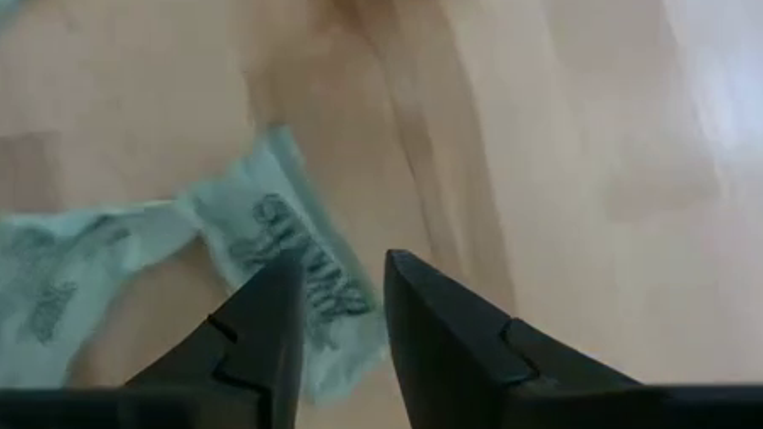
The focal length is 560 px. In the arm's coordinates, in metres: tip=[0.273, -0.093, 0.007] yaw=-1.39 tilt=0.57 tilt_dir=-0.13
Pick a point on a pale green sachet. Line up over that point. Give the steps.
Pale green sachet: at (256, 211)
Where the gripper would land: (335, 280)
Gap right in the image ≈ -0.018 m
Gap up in the image ≈ 0.015 m
Image right, in the arm's axes = (cos(yaw), sin(yaw)) = (cos(-1.39), sin(-1.39)) = (0.180, -0.984)
Image up, in the arm's axes = (-sin(yaw), cos(yaw)) = (0.984, 0.180)
Move = gap right * image right + gap up * image up = -0.018 * (0.180, -0.984) + 0.015 * (0.984, 0.180) = (0.012, 0.020) m
Goal = tip + move = (0.273, -0.093) + (0.012, 0.020) = (0.285, -0.073) m
Length of the move = sqrt(0.012^2 + 0.020^2) = 0.023 m
Lined up before moving (within 0.02 m)? 0.023 >= 0.02, so no
